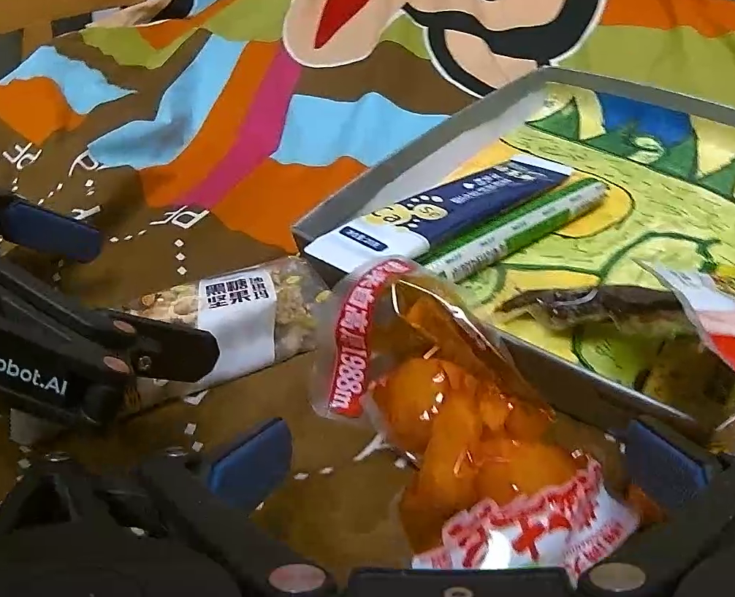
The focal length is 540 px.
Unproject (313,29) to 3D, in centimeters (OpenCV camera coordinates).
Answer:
(-5.5, -23.6, 44.1)

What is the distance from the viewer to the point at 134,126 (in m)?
0.368

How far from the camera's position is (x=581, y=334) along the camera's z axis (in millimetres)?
223

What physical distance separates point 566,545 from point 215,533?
11.4 cm

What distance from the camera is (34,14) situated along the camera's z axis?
543 mm

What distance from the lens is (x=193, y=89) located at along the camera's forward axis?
0.426 meters

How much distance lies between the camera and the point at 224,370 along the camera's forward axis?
21.9 cm

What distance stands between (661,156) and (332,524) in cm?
31.1

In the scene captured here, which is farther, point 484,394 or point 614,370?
point 614,370

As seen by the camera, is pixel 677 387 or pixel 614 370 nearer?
pixel 677 387

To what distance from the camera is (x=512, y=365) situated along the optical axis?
185 millimetres

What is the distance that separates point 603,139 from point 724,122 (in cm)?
9.0

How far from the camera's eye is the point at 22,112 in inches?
15.02

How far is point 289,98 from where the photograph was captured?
1.311 feet

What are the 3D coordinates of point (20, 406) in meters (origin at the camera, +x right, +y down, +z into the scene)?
(-0.085, 0.025, 0.111)

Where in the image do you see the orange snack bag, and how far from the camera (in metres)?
[467, 428], 0.165 metres

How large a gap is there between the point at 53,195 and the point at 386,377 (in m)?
0.270

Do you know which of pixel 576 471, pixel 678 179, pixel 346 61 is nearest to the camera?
pixel 576 471
